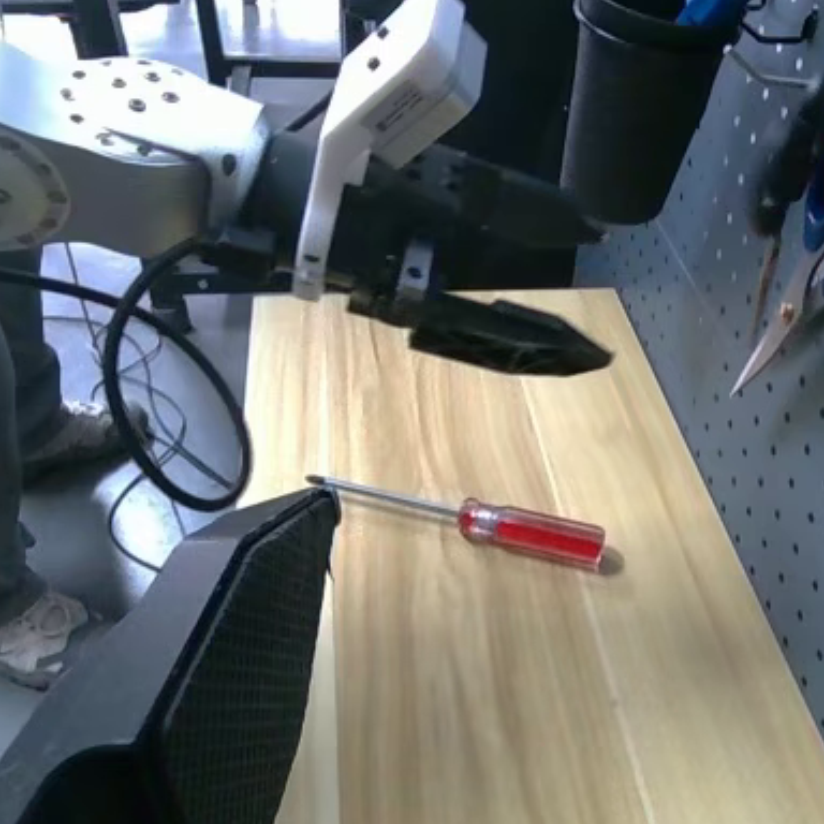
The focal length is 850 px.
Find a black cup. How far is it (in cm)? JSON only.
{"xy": [649, 67], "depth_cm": 39.5}
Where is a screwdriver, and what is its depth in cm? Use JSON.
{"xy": [528, 533], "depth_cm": 48.5}
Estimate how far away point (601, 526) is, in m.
0.494
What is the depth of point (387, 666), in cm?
42.6
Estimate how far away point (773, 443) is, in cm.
46.7
